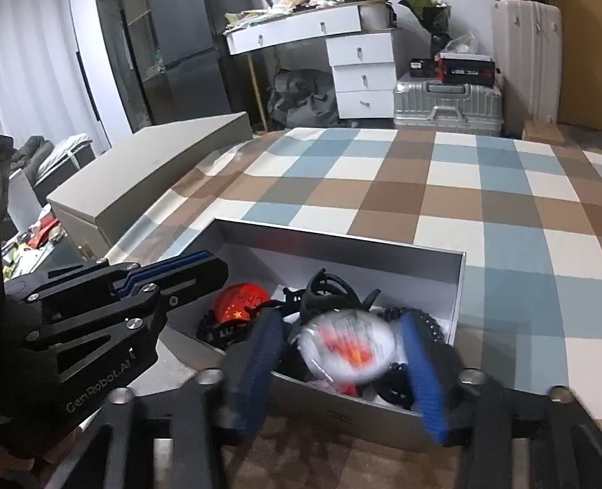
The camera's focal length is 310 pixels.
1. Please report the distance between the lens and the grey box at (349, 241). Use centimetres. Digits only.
18.7
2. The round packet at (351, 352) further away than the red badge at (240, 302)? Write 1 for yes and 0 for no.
0
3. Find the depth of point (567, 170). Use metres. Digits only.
0.294
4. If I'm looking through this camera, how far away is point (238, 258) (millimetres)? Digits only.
253
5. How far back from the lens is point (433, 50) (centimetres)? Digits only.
137.9
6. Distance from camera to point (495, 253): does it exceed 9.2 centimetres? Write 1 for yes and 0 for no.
1
